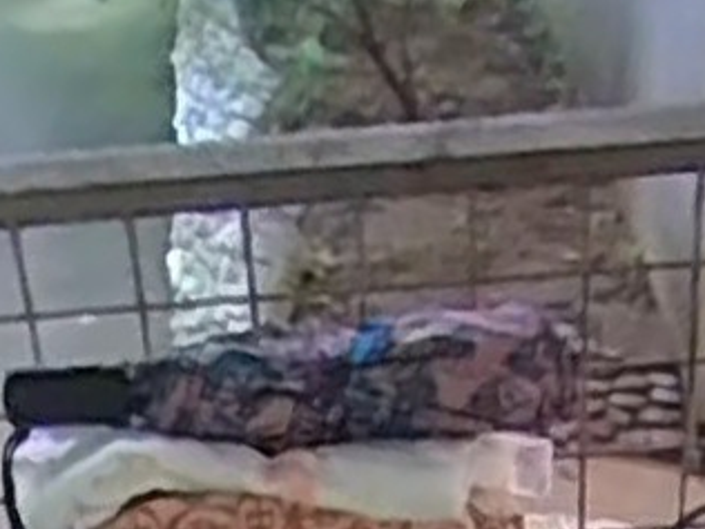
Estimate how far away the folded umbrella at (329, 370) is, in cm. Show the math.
Edges: (2, 399), (581, 367)
True span ≈ 26.9 cm
Span in the image = √((581 − 2)² + (399 − 367)²) = 580 px
Focal length ≈ 1630 px
Depth = focal length × true span / span in the image = 1630 × 26.9 / 580 = 75.6 cm
